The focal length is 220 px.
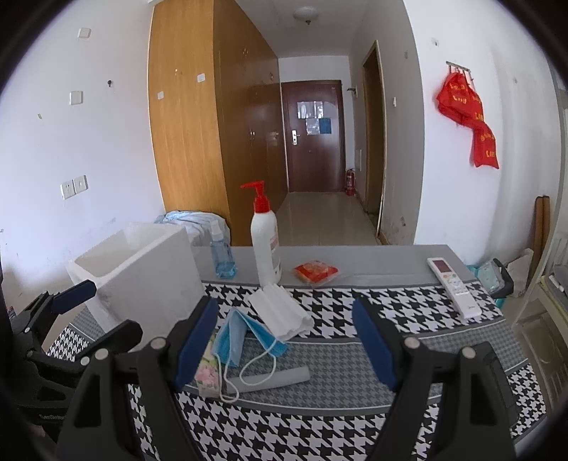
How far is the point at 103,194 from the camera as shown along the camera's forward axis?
3.095 feet

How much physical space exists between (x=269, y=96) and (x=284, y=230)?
1.801 m

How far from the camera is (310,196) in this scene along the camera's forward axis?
3.604 meters

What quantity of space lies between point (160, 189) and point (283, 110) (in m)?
2.684

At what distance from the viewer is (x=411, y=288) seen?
0.366m

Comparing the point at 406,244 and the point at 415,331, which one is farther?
the point at 406,244

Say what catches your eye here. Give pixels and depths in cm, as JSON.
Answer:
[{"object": "blue face mask", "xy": [234, 335], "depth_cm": 27.8}, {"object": "small blue spray bottle", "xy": [222, 255], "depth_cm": 43.1}, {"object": "grey tube", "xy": [273, 378], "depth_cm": 23.3}, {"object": "white remote control", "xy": [454, 287], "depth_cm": 31.5}, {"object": "orange packet", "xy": [315, 272], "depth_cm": 40.8}, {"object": "white pump bottle", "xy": [265, 241], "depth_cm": 37.1}]

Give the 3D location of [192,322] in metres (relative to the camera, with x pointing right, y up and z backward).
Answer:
(-0.041, -0.036, -0.086)

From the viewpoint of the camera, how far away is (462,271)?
1.240 ft

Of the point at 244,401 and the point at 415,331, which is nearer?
the point at 244,401

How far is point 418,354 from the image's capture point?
2.44 inches

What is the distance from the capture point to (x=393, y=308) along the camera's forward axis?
329 millimetres

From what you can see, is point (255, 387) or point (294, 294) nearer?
point (255, 387)

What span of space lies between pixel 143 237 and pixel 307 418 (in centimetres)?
38.0

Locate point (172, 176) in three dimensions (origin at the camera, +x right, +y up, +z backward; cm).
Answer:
(-84.1, 49.0, -142.4)

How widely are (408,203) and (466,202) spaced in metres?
0.442

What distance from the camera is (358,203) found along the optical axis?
10.344 ft

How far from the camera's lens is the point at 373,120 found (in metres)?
2.148
